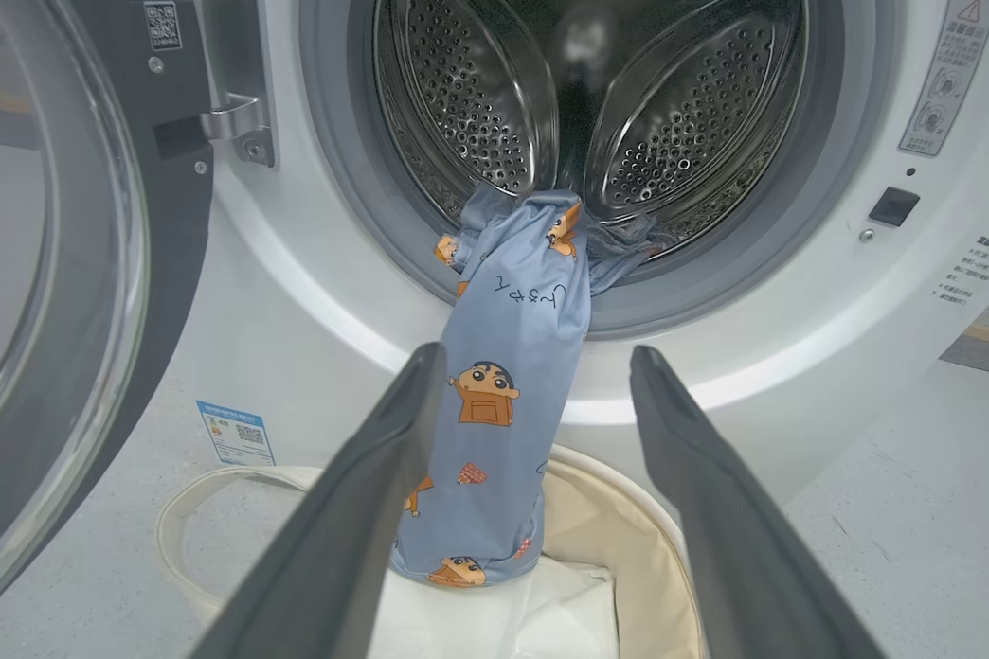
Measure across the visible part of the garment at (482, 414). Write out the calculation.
Actual span ≈ 34.4 cm
Edge pixels: (423, 578), (564, 191)
Span in pixels = √((564 - 423)² + (578 - 191)²) = 412 px
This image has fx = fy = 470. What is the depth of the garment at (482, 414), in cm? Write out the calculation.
Distance from the camera = focal length × actual span / span in pixels = 470 × 34.4 / 412 = 39.2 cm
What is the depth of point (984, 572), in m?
0.65
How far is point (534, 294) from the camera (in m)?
0.33
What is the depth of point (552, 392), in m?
0.35
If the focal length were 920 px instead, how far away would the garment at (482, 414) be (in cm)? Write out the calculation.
Distance from the camera = focal length × actual span / span in pixels = 920 × 34.4 / 412 = 76.8 cm
